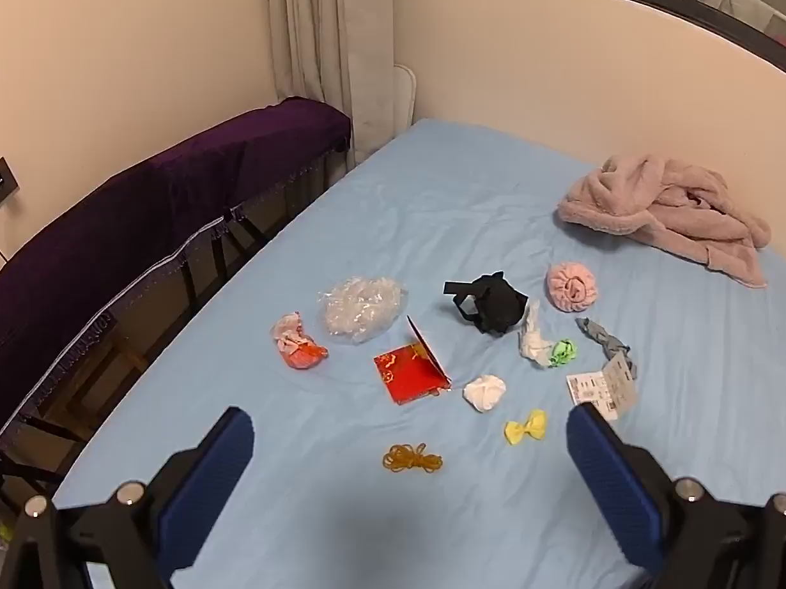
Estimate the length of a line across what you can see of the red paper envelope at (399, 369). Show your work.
True size ≈ 8.7 cm
Endpoints: (383, 380), (431, 350)
Size in the image = √((431 - 383)² + (380 - 350)²) = 57 px
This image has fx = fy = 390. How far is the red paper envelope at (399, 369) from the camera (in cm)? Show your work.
Distance = focal length × true size / size in the image = 390 × 8.7 / 57 = 59.5 cm
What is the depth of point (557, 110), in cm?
92.9
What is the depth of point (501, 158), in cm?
96.1
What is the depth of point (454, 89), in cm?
103.7
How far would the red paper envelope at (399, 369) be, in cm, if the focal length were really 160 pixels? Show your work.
Distance = focal length × true size / size in the image = 160 × 8.7 / 57 = 24.4 cm
